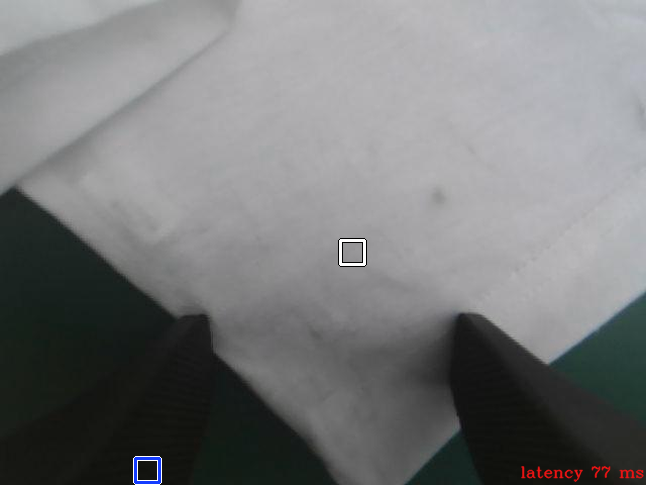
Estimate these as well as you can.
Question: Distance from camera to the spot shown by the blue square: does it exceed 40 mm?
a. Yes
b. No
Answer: a

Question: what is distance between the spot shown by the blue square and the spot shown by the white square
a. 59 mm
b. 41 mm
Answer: a

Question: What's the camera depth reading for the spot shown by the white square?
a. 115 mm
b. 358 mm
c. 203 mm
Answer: a

